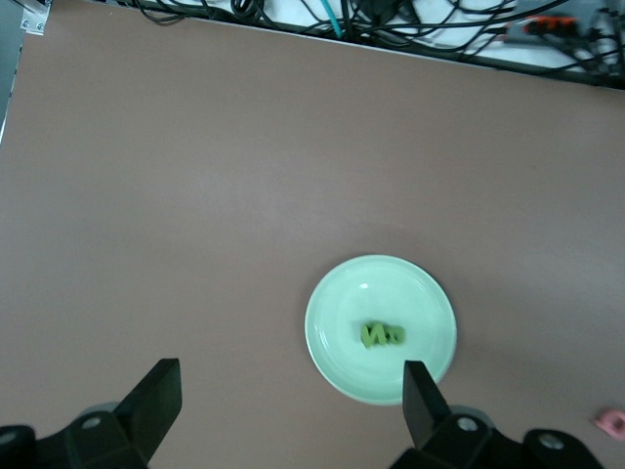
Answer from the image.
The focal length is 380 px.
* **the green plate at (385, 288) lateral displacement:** Right: 107 mm
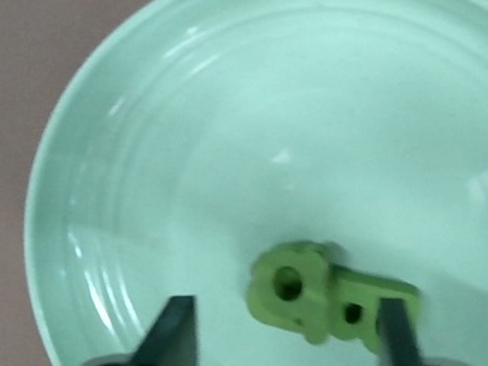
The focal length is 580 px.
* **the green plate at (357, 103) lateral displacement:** Right: 22 mm
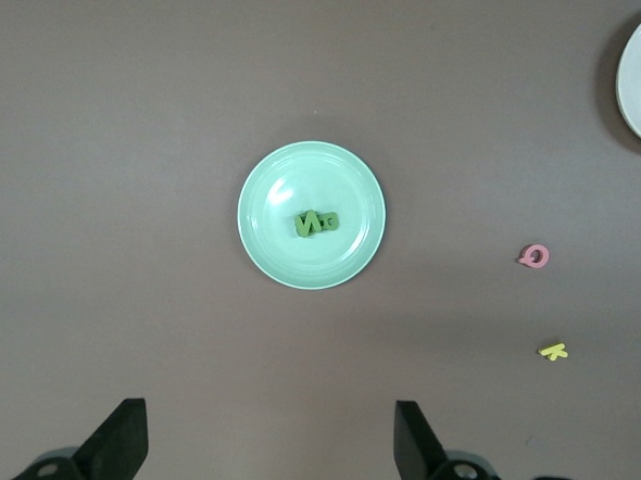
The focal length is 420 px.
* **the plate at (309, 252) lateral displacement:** Right: 27 mm
